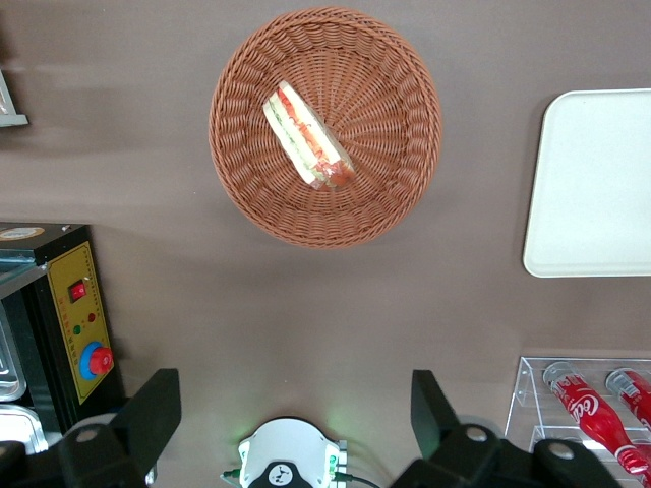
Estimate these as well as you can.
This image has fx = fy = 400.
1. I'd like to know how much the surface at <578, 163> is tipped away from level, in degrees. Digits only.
0
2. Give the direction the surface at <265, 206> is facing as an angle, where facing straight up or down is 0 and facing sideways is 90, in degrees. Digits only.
57
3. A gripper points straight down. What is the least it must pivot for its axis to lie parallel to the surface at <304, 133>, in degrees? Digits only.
46
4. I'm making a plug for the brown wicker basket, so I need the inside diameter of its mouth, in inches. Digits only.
10.8
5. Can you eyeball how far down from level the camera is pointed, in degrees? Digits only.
70
